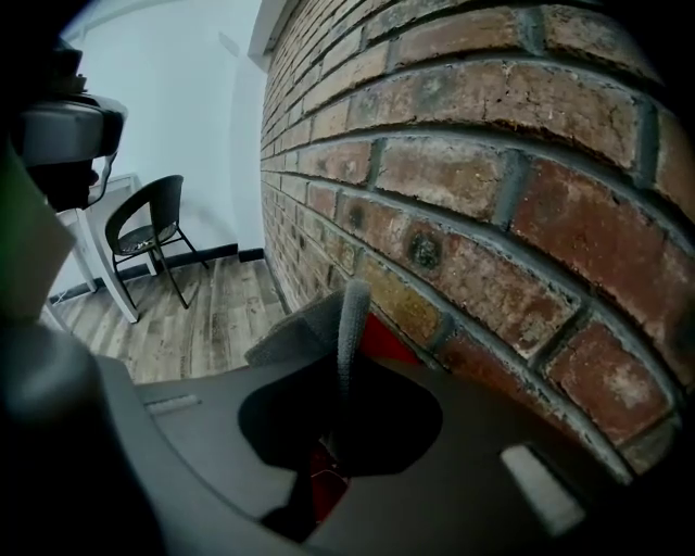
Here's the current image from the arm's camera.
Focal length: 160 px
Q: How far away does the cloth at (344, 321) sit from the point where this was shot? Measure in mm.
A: The cloth at (344, 321) appears at a camera distance of 97 mm.
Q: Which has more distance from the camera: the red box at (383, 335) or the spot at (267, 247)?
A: In this photo, of the spot at (267, 247) and the red box at (383, 335), the more distant one is the spot at (267, 247).
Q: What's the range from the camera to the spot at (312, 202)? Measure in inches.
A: Relative to the camera, the spot at (312, 202) sits at a depth of 11.1 in.
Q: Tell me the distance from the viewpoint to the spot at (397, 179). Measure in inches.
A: Relative to the camera, the spot at (397, 179) sits at a depth of 4.9 in.
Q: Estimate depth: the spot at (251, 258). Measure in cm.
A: From where the picture was taken, the spot at (251, 258) is about 117.6 cm away.
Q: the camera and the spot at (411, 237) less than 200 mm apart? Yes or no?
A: yes
